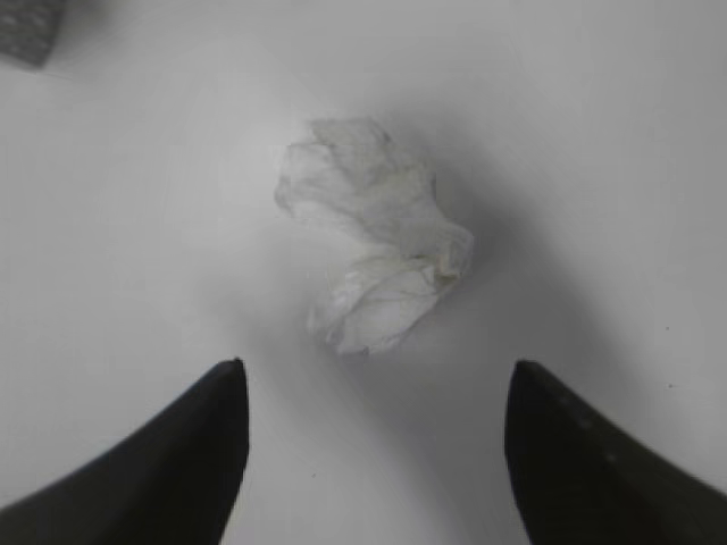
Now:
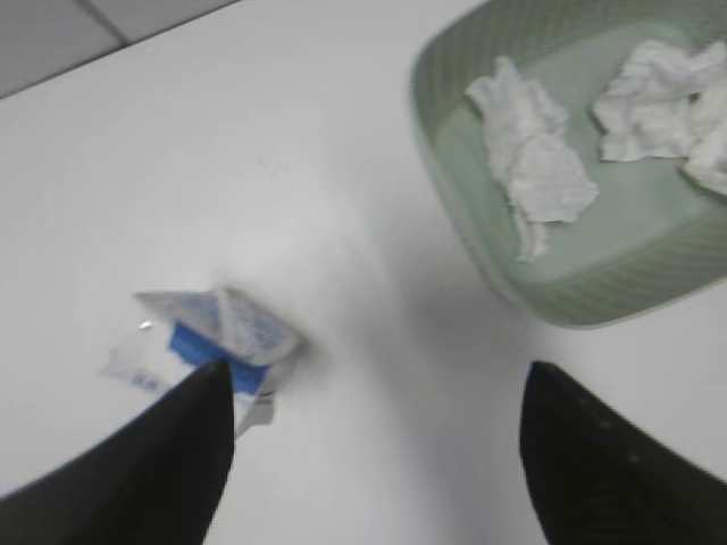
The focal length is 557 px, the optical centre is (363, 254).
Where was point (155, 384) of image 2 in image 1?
out of view
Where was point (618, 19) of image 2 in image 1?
out of view
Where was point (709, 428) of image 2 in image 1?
[707, 19]
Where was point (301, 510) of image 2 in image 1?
[119, 196]
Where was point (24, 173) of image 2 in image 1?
out of view
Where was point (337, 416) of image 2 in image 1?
[153, 56]
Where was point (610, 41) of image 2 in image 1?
out of view
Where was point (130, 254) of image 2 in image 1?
out of view
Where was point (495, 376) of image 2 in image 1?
out of view
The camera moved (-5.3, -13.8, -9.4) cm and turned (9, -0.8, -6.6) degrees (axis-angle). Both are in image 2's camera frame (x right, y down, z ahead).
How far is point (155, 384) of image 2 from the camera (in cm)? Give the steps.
Match in image 1: out of view, so can't triangulate
Estimated depth ≈ 30.9 cm
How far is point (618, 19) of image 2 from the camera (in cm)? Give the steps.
Match in image 1: out of view, so can't triangulate
Estimated depth ≈ 33.8 cm
